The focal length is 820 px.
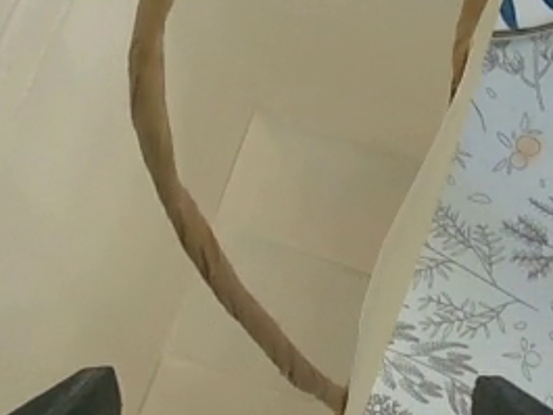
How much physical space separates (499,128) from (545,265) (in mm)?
79

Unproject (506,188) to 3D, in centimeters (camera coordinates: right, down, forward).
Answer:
(12.2, -0.9, 43.6)

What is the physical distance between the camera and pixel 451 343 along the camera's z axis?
0.416 meters

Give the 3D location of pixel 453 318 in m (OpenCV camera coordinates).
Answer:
(0.092, 0.058, 0.419)

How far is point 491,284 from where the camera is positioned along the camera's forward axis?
0.422m

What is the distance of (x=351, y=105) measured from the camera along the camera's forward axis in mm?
412

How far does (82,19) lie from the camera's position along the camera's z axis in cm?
24.4

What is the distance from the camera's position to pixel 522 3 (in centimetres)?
45.4

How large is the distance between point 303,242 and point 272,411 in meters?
0.091

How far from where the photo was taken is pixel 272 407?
41.5 centimetres

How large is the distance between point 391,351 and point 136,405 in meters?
0.133

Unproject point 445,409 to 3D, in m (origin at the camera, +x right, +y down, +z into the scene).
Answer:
(0.086, 0.103, 0.406)

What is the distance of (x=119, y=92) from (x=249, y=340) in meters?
0.184

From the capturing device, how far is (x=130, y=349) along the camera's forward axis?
0.380 m

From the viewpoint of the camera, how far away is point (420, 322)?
420 mm

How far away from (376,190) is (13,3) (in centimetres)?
25.9

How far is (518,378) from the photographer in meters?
0.407
